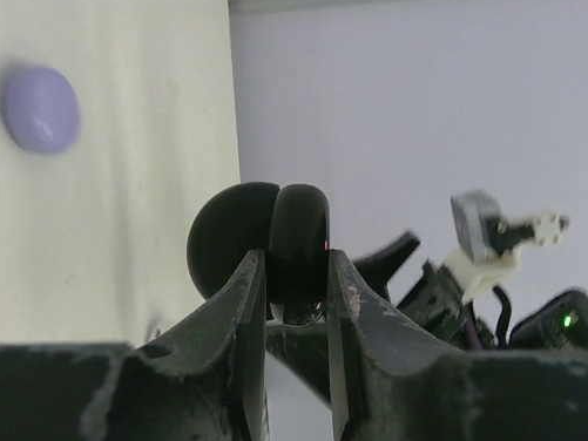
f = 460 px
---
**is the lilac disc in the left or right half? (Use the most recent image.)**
left

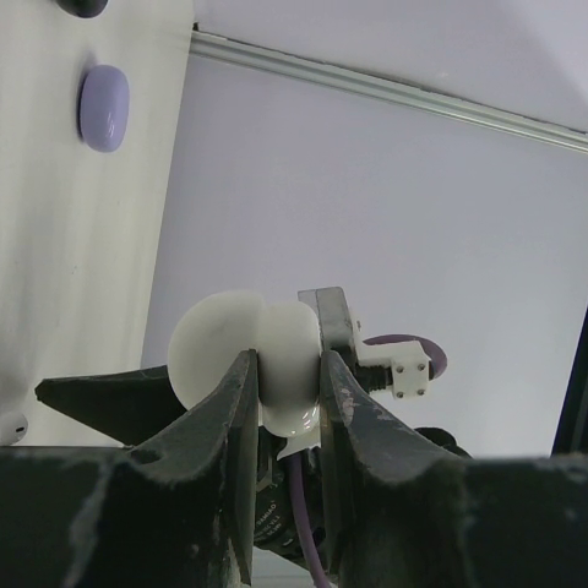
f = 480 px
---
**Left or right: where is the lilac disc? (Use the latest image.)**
left

